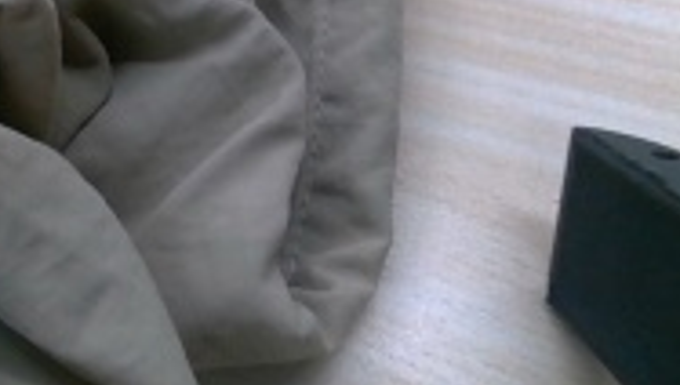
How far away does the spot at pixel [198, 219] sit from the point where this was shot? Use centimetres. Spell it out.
nine centimetres
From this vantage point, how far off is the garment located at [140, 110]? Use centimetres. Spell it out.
nine centimetres
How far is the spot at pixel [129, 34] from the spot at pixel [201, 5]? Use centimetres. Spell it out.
one centimetre
